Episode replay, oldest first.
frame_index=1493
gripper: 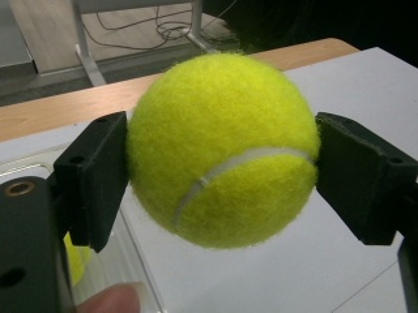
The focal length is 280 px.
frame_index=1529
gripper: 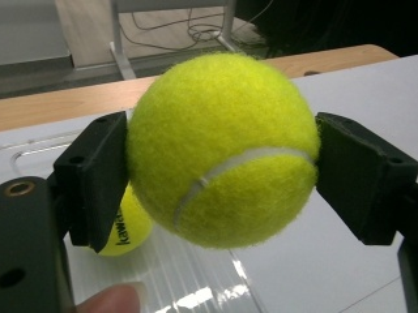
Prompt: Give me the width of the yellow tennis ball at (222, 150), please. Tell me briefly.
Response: About 5.6 centimetres across.

